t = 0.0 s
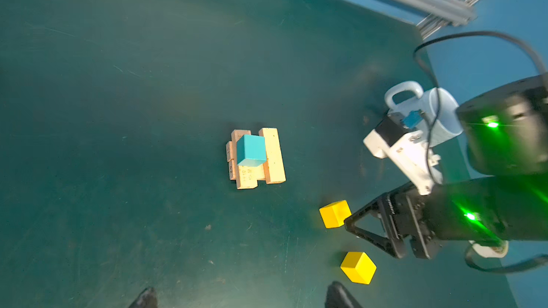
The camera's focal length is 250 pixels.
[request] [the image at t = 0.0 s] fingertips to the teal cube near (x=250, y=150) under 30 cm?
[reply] Yes.
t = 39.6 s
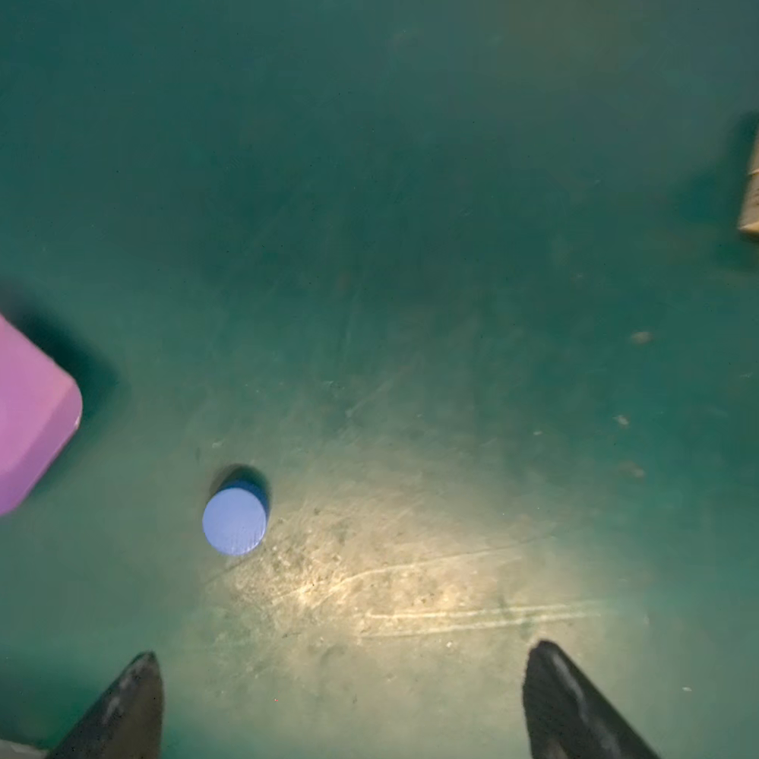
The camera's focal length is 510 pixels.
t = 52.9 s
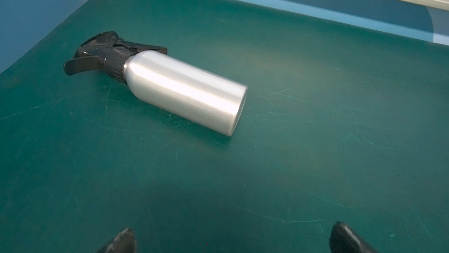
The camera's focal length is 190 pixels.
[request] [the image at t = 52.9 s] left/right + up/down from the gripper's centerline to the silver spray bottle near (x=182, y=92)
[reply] Shift 3.8 cm left and 3.6 cm up.
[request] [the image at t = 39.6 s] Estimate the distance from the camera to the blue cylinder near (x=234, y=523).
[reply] 23.8 cm, roughly.
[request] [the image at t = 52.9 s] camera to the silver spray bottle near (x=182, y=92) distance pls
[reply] It's 15.9 cm away.
